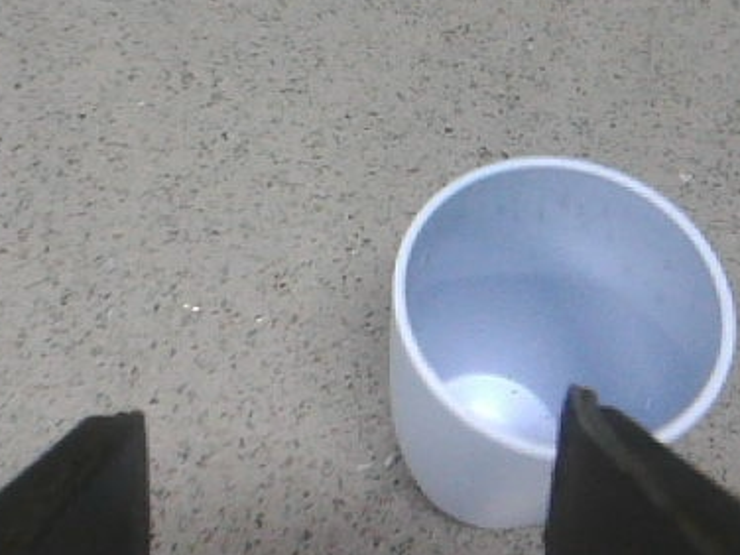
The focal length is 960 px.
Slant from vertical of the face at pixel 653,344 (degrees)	3
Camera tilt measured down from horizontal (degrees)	61
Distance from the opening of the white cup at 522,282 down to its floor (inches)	4.1
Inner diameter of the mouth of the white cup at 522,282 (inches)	2.9
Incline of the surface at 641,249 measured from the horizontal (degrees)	88
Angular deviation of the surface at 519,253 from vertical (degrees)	4
